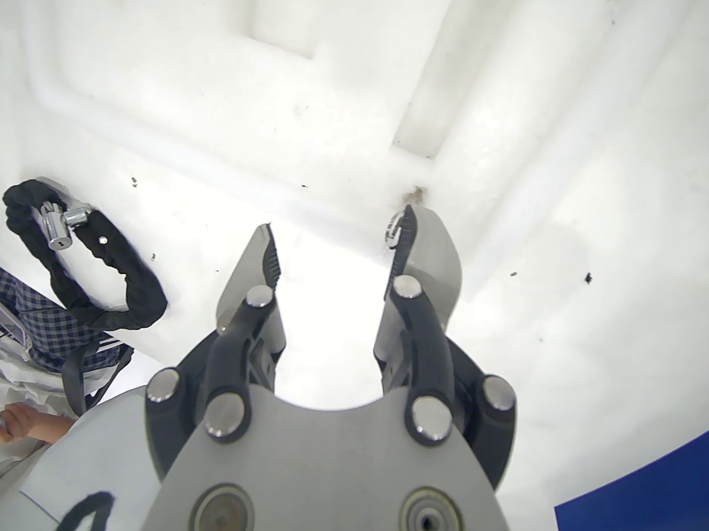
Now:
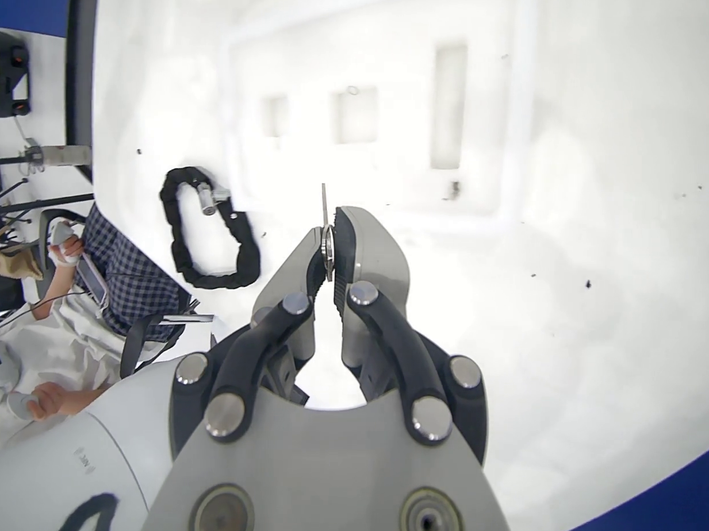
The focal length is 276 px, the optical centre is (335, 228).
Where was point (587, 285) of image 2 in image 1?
[587, 279]
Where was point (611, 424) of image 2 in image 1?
[610, 419]
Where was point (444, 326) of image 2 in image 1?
hidden
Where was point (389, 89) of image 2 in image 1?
[244, 8]
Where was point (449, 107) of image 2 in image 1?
[356, 26]
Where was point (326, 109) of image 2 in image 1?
[155, 64]
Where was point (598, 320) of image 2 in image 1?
[601, 319]
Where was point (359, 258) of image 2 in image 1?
moved
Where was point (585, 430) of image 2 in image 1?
[580, 426]
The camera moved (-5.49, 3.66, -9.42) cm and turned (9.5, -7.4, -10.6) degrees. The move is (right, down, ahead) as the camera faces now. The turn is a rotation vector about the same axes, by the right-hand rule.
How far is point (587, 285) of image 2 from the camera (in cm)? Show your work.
In image 1: (587, 279)
Lens distortion: too large to triangulate
Depth ≈ 22.0 cm
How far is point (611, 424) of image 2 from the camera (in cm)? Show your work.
In image 1: (610, 419)
Lens distortion: too large to triangulate
Depth ≈ 23.2 cm
